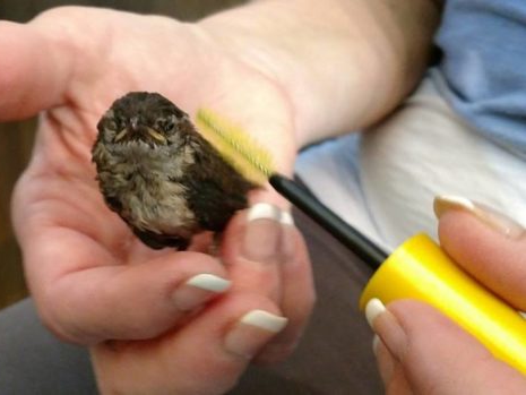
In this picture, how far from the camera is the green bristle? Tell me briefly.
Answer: Close to 0.341 m.
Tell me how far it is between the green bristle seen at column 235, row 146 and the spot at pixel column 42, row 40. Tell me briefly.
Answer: My estimate is 0.063 m.
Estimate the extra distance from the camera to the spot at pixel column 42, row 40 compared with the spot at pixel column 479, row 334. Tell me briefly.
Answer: Roughly 0.067 m.
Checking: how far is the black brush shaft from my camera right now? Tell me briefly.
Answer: Depth: 0.292 m.
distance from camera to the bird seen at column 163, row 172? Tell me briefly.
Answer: Its depth is about 0.335 m.
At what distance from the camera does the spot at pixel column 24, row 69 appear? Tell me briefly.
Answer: Depth: 0.334 m.
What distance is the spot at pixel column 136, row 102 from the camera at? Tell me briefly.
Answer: The depth is 0.330 m.
